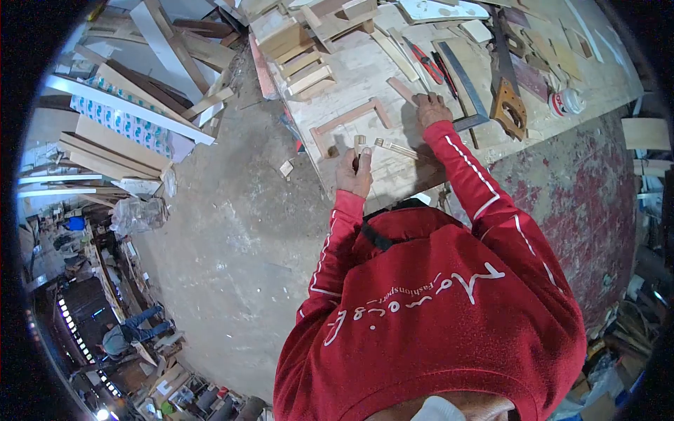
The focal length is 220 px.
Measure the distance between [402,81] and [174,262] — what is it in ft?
9.066

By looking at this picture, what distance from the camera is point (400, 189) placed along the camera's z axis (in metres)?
0.548

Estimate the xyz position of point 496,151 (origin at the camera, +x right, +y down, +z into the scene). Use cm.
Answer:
(40.0, -17.9, 46.6)

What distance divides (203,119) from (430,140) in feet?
5.867

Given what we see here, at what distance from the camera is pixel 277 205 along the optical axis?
1.436m

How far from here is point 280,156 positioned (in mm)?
1359

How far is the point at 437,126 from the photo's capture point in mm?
396

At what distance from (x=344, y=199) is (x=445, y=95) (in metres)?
0.393

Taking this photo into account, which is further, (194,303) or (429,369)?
(194,303)

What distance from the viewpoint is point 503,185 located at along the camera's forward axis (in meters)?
1.007

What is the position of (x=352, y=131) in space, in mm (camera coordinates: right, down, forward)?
(9, -224, 529)

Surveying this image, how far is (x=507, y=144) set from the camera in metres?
0.452

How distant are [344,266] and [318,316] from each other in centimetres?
10.7

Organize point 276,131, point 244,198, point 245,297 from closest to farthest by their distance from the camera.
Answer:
point 276,131, point 244,198, point 245,297

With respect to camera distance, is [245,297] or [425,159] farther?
[245,297]

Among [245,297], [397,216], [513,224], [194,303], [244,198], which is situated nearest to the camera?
[513,224]

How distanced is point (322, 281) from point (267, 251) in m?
1.248

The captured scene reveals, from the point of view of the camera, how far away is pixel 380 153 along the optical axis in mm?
533

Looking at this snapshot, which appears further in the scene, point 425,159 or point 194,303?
point 194,303

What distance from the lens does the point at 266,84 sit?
0.619 meters

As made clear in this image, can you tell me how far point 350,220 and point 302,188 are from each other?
104.2cm

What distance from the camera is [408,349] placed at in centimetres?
16.4

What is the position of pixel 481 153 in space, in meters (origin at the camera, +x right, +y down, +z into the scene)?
(0.350, -0.168, 0.473)
